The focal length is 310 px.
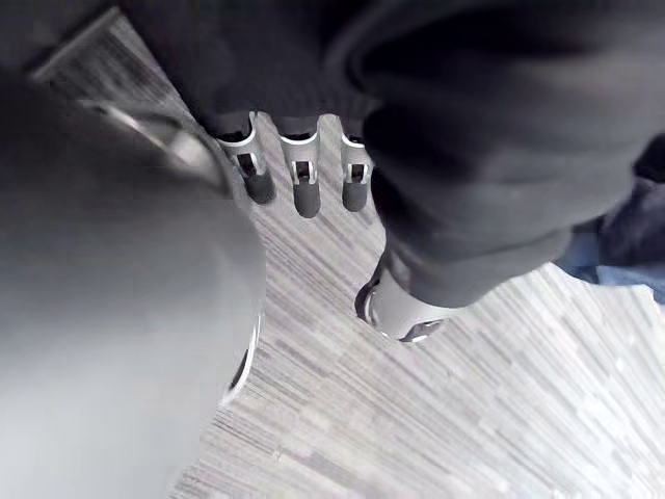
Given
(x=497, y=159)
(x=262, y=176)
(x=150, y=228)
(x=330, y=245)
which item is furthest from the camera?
(x=330, y=245)

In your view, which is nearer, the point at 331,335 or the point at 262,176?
the point at 262,176

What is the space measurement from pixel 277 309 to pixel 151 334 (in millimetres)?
528

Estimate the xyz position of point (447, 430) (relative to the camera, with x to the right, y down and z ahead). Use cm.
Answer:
(26.7, 43.3, 80.1)

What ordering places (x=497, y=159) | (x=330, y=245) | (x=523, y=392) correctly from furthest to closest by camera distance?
(x=523, y=392) > (x=330, y=245) > (x=497, y=159)

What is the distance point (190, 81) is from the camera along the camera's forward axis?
75 millimetres

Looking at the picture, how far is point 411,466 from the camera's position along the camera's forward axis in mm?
781

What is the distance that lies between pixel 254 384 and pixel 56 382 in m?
0.57

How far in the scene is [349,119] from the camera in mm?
84

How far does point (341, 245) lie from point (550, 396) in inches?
31.39

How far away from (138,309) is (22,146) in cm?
4.1

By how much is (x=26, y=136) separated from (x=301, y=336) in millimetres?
577

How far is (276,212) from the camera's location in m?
0.56

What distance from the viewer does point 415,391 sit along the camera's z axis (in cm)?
74.2

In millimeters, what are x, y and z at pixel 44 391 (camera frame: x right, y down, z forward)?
(-72, 31, 74)

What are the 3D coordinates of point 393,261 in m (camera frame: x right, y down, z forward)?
(0.015, 0.000, 0.091)

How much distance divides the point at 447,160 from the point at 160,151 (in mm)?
99

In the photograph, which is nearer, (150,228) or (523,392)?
(150,228)

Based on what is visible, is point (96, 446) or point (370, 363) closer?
point (96, 446)

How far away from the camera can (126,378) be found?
0.07 m

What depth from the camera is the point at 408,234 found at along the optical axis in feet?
0.24

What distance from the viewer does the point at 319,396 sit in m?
0.65

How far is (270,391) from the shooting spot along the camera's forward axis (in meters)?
0.61
